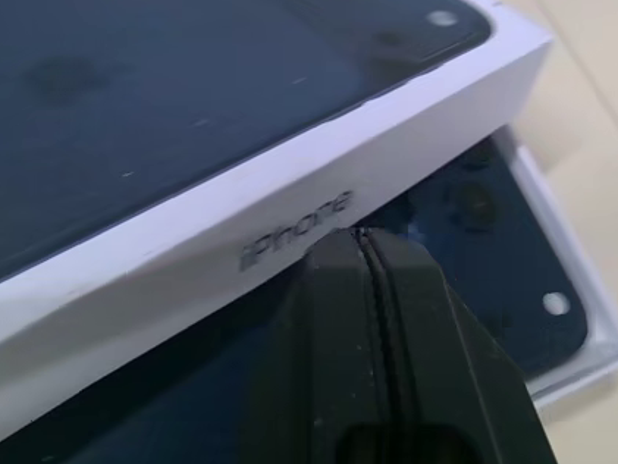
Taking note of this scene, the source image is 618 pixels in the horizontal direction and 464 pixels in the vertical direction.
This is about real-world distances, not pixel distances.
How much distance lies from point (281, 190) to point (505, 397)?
5.3 cm

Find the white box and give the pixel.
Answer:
(583, 353)

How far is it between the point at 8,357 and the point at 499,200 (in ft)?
0.412

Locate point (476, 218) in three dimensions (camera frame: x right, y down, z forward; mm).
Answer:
(44, -4, 152)

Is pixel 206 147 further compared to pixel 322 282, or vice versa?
pixel 206 147

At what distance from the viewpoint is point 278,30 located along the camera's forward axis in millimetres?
129

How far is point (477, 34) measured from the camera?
5.50 inches

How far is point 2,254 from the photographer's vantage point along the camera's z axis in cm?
8.4

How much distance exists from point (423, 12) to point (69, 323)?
0.110m

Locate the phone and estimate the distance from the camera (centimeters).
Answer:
(491,241), 15.0 centimeters

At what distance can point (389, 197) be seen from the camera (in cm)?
13.6

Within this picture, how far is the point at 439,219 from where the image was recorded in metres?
0.147

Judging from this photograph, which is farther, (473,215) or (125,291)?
(473,215)

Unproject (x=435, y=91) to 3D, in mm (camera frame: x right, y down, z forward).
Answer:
(27, -30, 123)

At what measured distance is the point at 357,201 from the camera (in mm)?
125

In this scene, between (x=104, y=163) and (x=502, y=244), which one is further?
(x=502, y=244)

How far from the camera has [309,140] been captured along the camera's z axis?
108 millimetres

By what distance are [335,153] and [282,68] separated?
25 millimetres

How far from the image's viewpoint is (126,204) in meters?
0.093
